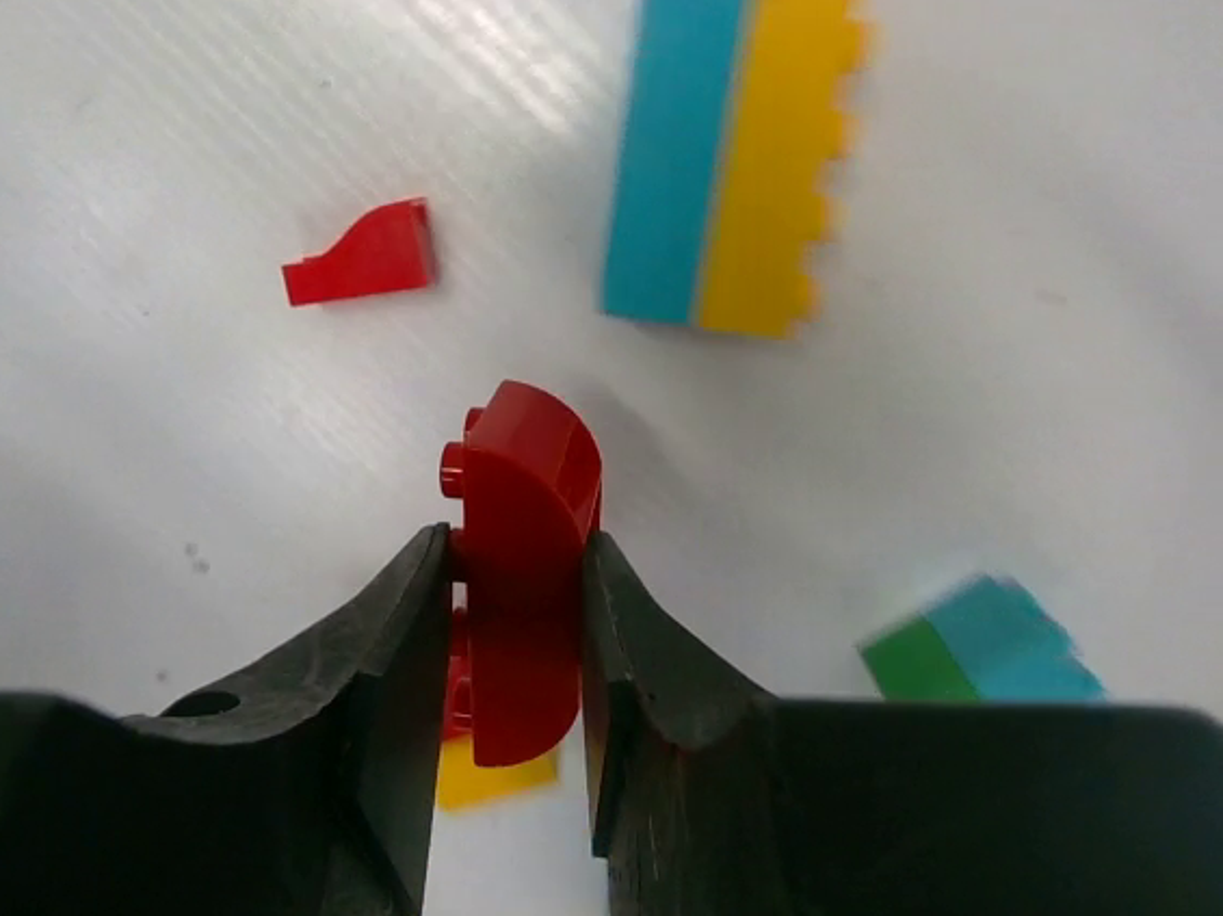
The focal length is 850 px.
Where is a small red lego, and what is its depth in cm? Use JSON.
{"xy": [384, 254], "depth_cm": 18.1}
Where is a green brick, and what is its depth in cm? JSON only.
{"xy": [912, 665], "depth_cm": 20.9}
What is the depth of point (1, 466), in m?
0.216
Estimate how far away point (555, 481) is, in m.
0.131
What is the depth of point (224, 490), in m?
0.215
